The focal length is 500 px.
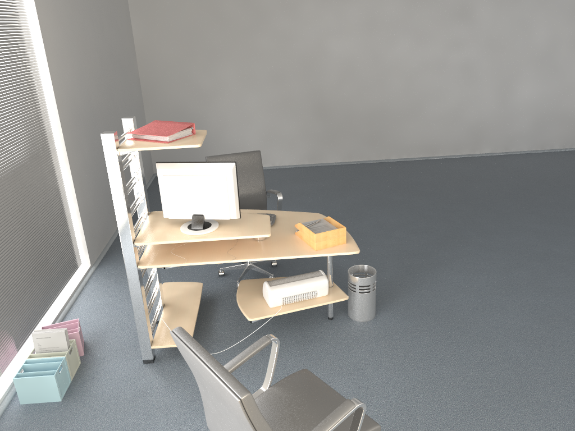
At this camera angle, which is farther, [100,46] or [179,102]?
[179,102]

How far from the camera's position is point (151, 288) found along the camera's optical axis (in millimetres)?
3672

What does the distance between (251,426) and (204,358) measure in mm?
278

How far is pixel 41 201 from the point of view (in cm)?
389

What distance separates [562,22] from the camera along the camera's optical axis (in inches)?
280

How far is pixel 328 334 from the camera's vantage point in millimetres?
3562

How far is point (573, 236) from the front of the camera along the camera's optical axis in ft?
16.0

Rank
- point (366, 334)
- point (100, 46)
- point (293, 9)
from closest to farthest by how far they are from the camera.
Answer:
1. point (366, 334)
2. point (100, 46)
3. point (293, 9)

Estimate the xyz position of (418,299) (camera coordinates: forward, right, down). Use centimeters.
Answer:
(394, 103, 67)

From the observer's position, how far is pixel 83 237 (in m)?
4.56

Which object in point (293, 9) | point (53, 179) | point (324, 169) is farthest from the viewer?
point (324, 169)

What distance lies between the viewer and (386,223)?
5.41 meters

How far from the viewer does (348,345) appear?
3.43 meters

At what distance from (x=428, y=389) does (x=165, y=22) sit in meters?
5.87

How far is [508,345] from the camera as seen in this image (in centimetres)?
335

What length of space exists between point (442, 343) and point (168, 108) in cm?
531

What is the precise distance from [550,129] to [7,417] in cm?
784

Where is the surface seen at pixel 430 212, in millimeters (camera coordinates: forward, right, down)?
(5651, 1622, -35)

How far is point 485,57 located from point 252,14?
340 cm

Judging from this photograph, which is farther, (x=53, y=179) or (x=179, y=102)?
(x=179, y=102)

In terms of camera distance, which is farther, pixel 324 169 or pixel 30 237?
pixel 324 169

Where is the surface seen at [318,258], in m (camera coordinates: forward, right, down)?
(4.69, 0.29, 0.41)

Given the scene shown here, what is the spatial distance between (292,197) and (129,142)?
354cm
